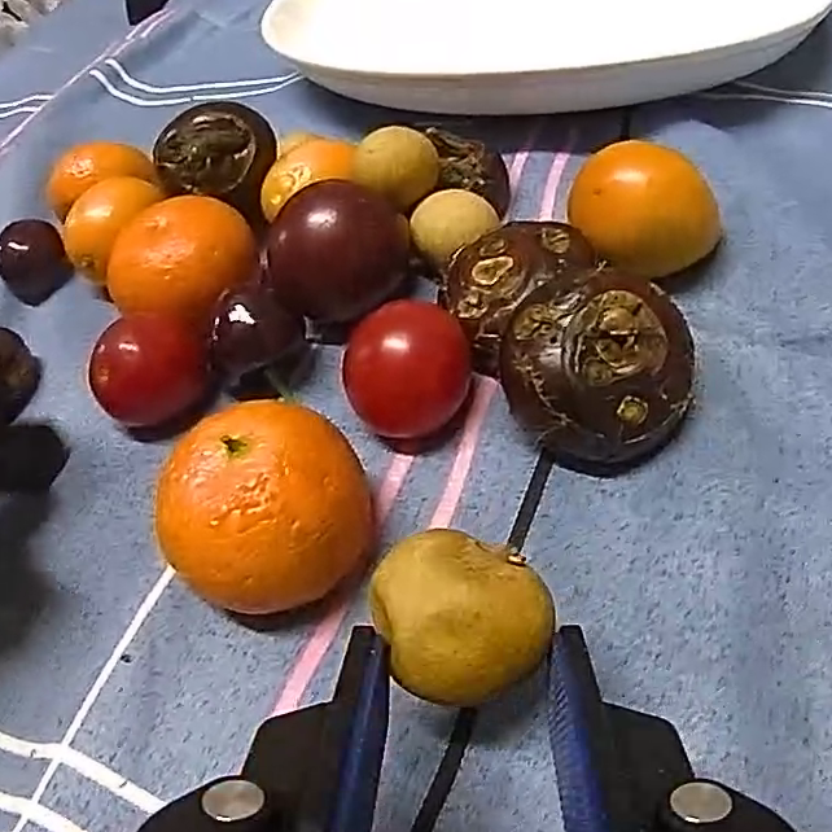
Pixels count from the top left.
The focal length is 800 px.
| camera-nearest of the dark brown fruit at column 596, row 354 and the white oval plate at column 539, row 8 | dark brown fruit |
| object width the dark brown fruit at column 596, row 354 (centimetres) | 4.2 |
